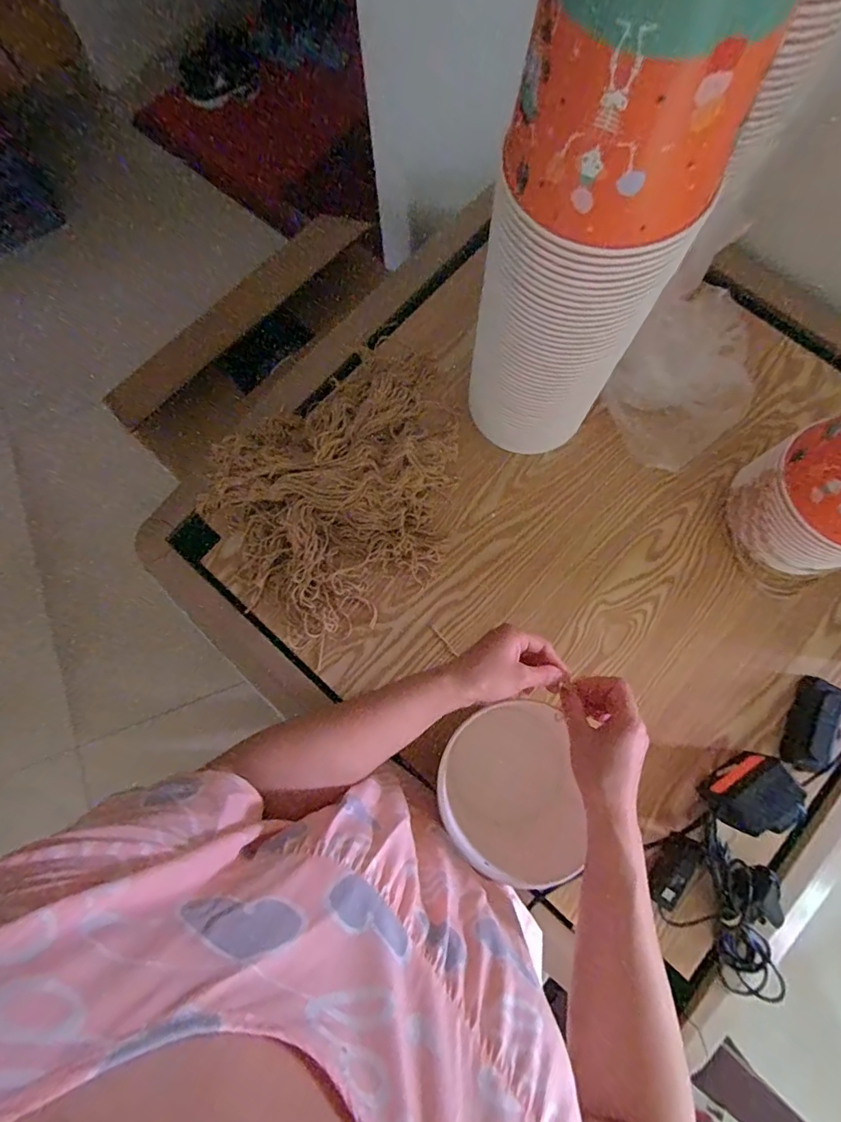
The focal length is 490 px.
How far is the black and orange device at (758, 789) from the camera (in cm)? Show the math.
Endpoints: (730, 758), (789, 831)
Actual span: about 10.3 cm
Span in the image = sqrt((789 - 730)^2 + (831 - 758)^2) = 94 px
Distance from the camera = focal length * actual span / span in the image = 490 * 10.3 / 94 = 53.7 cm
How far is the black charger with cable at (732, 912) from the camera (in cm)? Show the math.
Endpoints: (660, 846), (786, 988)
Actual span: about 20.6 cm
Span in the image = sqrt((786 - 660)^2 + (988 - 846)^2) = 190 px
Distance from the camera = focal length * actual span / span in the image = 490 * 20.6 / 190 = 53.1 cm
